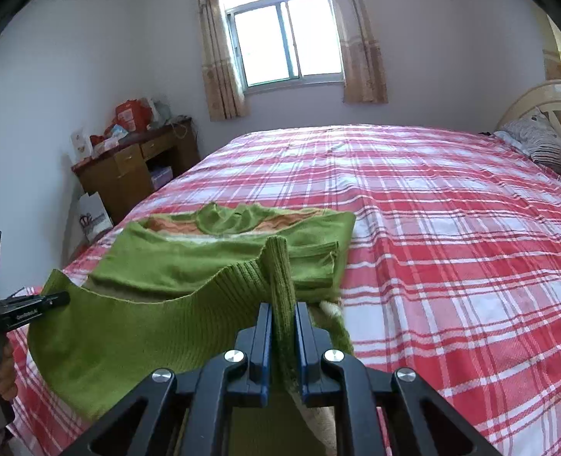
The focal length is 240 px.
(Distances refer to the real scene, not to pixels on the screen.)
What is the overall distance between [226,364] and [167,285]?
0.227 meters

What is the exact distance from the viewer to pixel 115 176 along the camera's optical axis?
1.331 metres

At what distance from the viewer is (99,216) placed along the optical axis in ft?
4.742

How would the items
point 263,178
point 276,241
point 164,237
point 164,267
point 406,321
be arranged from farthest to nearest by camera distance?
1. point 263,178
2. point 164,237
3. point 164,267
4. point 406,321
5. point 276,241

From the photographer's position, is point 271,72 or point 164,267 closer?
point 164,267

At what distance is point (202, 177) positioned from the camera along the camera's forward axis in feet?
2.169

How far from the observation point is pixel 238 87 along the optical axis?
6.071ft

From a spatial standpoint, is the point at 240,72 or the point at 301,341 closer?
the point at 301,341

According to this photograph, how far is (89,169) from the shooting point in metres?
1.310

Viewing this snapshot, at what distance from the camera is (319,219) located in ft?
1.058

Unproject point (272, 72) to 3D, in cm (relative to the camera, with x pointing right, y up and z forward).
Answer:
(-7.1, 145.9, 186.5)

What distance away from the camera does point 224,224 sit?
0.383 metres

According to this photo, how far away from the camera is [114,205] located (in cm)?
145.2

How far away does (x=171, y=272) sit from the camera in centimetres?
28.5

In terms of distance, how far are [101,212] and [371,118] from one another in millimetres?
2342

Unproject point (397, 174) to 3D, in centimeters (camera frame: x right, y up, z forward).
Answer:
(26.7, 12.8, 49.2)

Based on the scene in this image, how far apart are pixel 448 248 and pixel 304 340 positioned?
0.281m

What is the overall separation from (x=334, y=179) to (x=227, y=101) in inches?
73.42

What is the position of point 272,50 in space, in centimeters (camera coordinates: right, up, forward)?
(-7.0, 166.1, 174.6)

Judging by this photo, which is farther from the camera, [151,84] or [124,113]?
[151,84]

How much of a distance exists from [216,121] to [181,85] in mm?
580

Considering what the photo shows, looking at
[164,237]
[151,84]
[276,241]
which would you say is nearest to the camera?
[276,241]

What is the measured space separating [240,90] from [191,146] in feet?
2.367
